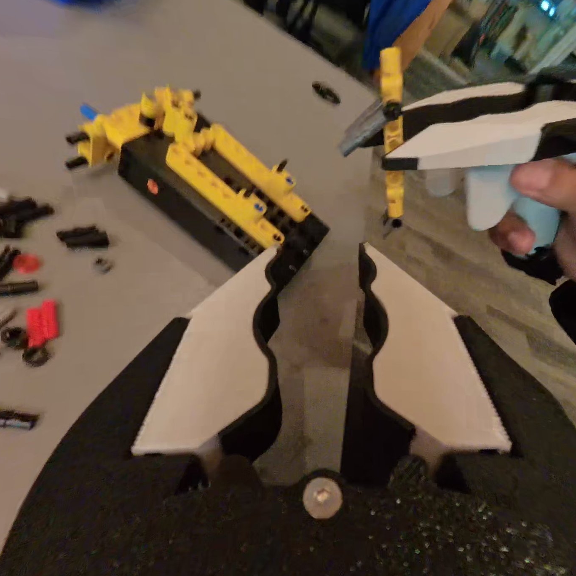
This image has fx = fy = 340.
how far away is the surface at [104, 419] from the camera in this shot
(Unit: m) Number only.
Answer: 0.072
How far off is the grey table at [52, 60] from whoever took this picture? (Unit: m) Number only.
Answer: 0.222
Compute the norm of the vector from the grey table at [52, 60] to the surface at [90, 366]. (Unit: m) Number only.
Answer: 0.197
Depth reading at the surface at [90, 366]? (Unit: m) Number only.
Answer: 0.147
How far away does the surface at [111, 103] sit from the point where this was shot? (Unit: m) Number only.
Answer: 0.224
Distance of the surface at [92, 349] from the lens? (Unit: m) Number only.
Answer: 0.151
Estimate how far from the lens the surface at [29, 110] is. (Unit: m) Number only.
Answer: 0.198
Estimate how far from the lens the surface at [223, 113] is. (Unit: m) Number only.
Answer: 0.266
